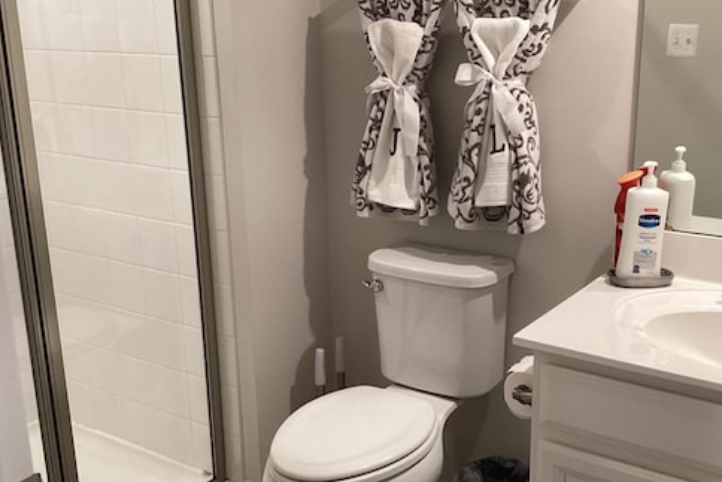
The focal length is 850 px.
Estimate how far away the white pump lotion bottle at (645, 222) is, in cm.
185.9
